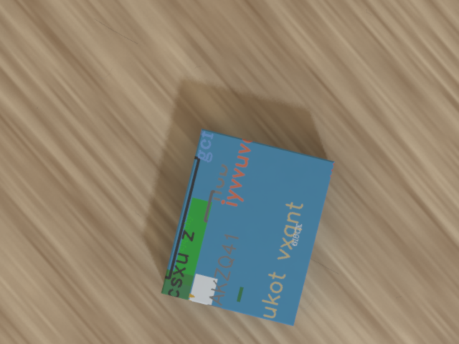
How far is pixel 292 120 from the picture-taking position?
17.13 inches

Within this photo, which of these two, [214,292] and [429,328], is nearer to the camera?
[214,292]

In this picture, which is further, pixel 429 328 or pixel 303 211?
pixel 429 328

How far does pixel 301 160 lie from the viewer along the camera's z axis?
1.343 feet

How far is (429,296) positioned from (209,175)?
0.452 feet

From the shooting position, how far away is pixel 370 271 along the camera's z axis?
436 mm

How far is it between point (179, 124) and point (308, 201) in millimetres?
83

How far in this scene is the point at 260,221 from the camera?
41.0 cm

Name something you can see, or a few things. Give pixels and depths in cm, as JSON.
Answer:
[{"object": "box", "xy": [247, 227], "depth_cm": 41.0}]

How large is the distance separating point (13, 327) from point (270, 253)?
0.146 metres

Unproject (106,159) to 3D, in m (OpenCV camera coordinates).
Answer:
(-0.066, -0.007, 0.435)

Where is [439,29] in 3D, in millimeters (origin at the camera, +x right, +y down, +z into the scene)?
(113, -77, 435)

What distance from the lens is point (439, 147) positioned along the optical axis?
435 mm

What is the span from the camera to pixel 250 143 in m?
0.409

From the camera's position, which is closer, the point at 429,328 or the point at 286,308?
the point at 286,308

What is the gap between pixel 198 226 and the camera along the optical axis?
41.0cm

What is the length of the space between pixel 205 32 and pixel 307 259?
13.3 cm

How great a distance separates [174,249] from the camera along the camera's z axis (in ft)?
1.344
